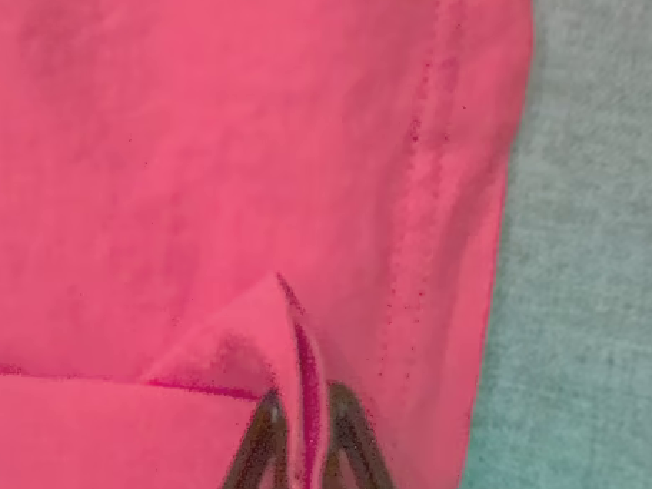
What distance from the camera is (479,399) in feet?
0.385

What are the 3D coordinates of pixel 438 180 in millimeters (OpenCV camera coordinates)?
(18, -10, 119)

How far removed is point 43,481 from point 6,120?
6.2cm

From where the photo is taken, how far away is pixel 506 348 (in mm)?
118

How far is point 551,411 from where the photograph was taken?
117mm

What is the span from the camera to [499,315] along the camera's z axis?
0.119m

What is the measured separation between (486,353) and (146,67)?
75mm

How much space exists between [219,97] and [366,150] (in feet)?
0.087

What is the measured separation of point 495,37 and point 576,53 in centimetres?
1.4

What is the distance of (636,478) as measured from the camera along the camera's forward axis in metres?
0.115

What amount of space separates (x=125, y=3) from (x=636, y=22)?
0.085m

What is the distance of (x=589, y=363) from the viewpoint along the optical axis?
0.117 meters

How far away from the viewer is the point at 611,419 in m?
0.116

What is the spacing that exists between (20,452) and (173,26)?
0.248ft

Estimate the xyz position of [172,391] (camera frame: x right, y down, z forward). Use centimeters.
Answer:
(-2.5, 2.4, 11.1)

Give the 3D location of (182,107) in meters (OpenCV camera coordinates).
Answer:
(-0.024, -0.023, 0.123)

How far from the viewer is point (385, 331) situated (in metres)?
0.115

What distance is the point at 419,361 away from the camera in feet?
0.378
